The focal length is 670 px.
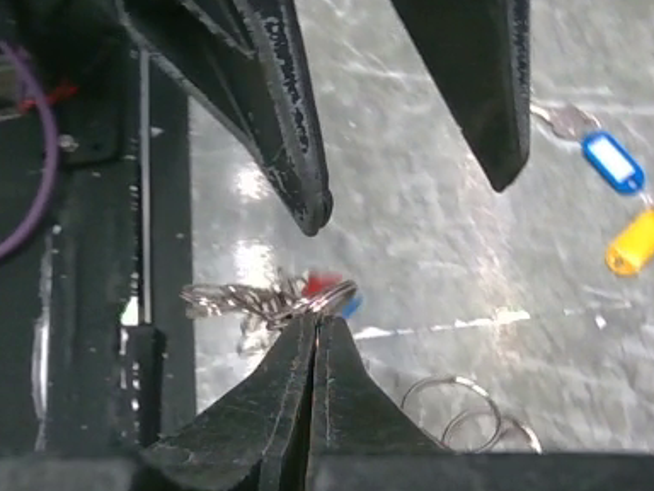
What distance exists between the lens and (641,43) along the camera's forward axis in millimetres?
456

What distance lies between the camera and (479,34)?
15.8 cm

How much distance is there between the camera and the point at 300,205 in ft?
0.475

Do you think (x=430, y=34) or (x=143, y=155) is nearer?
(x=430, y=34)

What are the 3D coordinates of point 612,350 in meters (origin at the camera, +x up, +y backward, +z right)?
(-0.063, -0.397, 0.171)

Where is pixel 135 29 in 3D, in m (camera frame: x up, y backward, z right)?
(0.054, -0.169, -0.048)

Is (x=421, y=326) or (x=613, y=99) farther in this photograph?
(x=613, y=99)

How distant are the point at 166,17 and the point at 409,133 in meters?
0.309

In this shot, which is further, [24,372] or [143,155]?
[143,155]

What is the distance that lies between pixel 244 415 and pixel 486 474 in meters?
0.061

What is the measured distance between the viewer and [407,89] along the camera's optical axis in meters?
0.473

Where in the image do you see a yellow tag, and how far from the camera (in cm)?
(639, 239), 41.0 cm

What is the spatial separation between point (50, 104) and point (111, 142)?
0.186 ft

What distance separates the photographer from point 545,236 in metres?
0.425

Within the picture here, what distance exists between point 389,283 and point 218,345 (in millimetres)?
117

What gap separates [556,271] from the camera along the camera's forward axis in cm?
41.7

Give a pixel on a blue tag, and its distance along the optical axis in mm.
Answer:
(613,159), 429 mm

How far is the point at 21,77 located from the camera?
49.7 cm

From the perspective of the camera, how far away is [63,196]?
1.583ft
